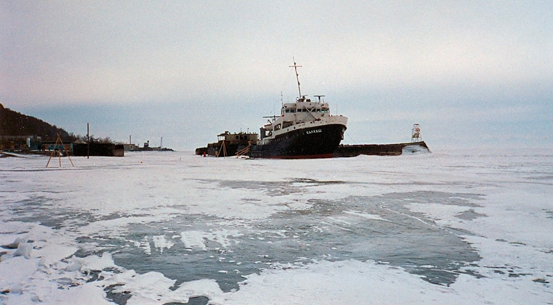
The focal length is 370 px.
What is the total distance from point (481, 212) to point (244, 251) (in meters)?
5.25

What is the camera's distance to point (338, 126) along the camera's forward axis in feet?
130

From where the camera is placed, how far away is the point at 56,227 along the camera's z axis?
6145mm

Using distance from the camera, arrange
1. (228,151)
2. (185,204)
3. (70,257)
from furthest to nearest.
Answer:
(228,151) > (185,204) > (70,257)

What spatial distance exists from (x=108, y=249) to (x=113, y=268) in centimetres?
90

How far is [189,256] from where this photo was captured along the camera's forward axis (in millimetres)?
4613

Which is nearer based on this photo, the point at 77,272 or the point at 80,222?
the point at 77,272

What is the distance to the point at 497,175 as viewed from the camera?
16109 mm

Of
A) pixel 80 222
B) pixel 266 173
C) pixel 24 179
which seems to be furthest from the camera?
pixel 266 173

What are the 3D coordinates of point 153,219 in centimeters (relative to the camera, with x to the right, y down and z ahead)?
(-228, 125, 688)

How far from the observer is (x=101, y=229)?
6059 mm

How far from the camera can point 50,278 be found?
12.4 feet

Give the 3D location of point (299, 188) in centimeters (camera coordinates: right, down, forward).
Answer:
(74, 119, 1208)

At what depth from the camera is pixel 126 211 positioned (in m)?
7.72

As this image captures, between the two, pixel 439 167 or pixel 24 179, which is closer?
pixel 24 179

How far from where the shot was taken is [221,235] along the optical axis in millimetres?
5727

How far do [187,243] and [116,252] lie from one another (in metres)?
0.92

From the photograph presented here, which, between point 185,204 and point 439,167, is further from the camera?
point 439,167

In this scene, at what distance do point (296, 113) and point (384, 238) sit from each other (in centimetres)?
3908

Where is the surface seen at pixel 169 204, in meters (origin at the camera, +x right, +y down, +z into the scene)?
(-2.54, 1.22, 8.73)

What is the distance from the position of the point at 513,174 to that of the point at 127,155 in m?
70.5

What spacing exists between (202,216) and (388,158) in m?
35.2

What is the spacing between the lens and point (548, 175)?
51.8 ft
